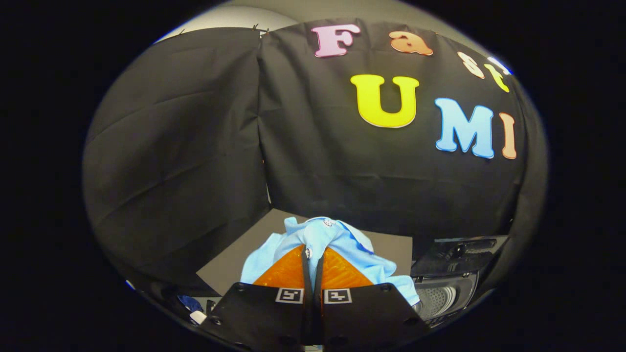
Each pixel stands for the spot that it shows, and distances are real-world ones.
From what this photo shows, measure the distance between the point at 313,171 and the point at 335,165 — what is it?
0.113 metres

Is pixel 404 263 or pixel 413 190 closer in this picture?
pixel 404 263

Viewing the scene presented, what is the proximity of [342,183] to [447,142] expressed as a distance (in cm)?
60.0

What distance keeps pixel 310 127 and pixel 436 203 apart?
0.782 meters

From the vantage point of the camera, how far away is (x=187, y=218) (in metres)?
0.508

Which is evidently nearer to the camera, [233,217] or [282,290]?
[282,290]

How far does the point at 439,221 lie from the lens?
0.650m

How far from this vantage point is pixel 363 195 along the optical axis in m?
0.787

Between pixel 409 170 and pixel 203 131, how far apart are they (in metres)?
0.936

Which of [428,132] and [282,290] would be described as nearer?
[282,290]

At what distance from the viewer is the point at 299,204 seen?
2.710 feet

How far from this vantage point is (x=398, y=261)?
0.244 metres

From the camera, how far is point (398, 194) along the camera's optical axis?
2.369 ft

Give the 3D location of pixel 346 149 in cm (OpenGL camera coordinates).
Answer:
(13.9, 15.8, -72.2)

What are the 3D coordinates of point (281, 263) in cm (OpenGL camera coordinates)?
(-2.7, -7.2, -9.9)

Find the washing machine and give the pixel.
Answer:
(447,293)

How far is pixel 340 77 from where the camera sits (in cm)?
57.7

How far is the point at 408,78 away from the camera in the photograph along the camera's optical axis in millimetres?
482

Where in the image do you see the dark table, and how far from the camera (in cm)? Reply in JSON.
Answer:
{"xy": [230, 266], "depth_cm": 24.7}

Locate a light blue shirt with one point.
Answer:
(337, 242)
